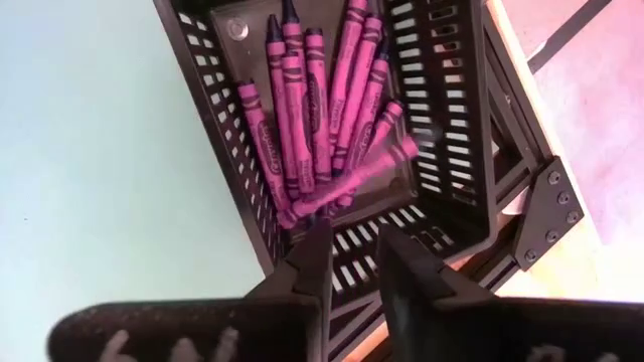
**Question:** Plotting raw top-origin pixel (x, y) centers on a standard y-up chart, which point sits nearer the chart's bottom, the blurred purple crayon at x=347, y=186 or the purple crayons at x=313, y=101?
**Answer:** the purple crayons

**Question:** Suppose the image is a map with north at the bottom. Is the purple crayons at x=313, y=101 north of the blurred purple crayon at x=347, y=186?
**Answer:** no

